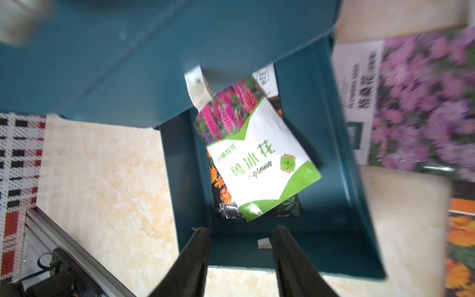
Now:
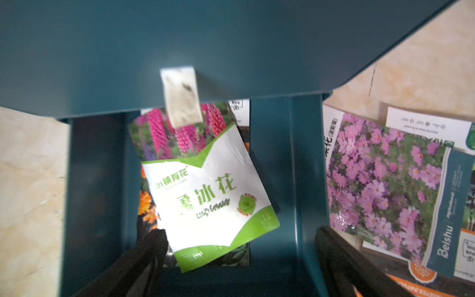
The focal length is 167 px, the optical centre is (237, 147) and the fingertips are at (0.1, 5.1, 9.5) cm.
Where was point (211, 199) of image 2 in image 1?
[257, 163]
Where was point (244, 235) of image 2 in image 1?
[290, 190]
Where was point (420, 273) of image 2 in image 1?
out of view
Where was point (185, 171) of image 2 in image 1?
[234, 145]
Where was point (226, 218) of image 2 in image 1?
[272, 177]
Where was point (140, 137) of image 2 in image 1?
[201, 128]
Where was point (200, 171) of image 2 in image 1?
[244, 143]
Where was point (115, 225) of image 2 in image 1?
[199, 192]
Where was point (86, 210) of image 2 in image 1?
[182, 184]
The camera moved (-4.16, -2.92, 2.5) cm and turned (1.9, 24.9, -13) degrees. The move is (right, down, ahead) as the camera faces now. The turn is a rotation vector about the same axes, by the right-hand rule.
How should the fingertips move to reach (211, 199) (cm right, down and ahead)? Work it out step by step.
In image 1: (257, 163)
Lens distortion: small, but non-square pixels can throw off triangulation
Depth by eye ≈ 16.6 cm
Right of the camera ≈ -2.6 cm
Down from the camera ≈ 4.9 cm
Offset = (right, down, depth) - fingertips = (-2.6, 4.9, 16.6) - (0.1, 5.1, 9.5) = (-2.7, -0.2, 7.1) cm
Between the fingers? no
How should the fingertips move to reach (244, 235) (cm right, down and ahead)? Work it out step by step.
In image 1: (290, 190)
Lens distortion: small
Corrected for the turn = (290, 190) rotated by (-1.9, -24.9, 13) degrees = (205, 197)
Shift in x = 205 - 244 = -39 px
Pixels from centre = 205 - 237 = -32 px
Depth = (focal length * move right - pixels from centre * move ahead) / shift = (167 * (-4.16) - (-32) * 2.5) / (-39) = (-694.72 - (-80)) / (-39) = -614.72 / (-39) = 15.8 cm
Right of the camera ≈ 0.6 cm
Down from the camera ≈ 7.9 cm
Offset = (right, down, depth) - fingertips = (0.6, 7.9, 15.8) - (0.1, 5.1, 9.5) = (0.5, 2.8, 6.3) cm
Between the fingers? no
